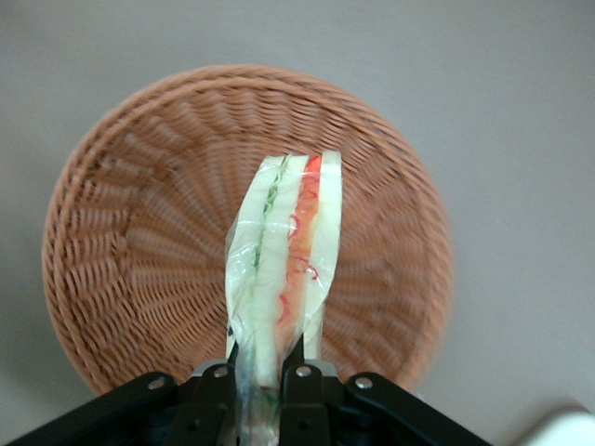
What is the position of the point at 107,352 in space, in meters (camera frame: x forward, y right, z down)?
(0.279, -0.150, 0.097)

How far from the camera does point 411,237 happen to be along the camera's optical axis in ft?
0.874

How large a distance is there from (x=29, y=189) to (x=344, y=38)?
0.289m

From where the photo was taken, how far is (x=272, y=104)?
0.821 ft

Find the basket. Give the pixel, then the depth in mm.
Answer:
(129, 242), 296 mm

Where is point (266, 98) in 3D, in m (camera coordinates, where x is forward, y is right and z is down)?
(0.245, -0.023, -0.088)

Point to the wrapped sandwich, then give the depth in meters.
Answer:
(283, 269), 0.150 meters

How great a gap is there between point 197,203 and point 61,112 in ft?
0.440

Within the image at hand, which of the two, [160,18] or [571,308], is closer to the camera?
[160,18]

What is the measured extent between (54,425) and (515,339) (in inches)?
13.59

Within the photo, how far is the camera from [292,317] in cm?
14.3

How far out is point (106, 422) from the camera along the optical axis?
0.093 metres

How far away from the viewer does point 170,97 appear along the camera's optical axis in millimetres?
235

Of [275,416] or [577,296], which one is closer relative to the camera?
[275,416]

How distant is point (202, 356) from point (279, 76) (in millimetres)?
234

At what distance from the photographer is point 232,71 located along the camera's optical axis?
0.755ft

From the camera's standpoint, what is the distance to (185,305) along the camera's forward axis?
302 mm

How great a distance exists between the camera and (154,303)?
0.988ft

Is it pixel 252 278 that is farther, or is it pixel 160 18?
pixel 160 18
